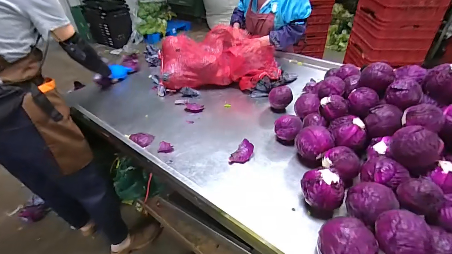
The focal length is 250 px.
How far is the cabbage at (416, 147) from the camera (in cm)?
67.1
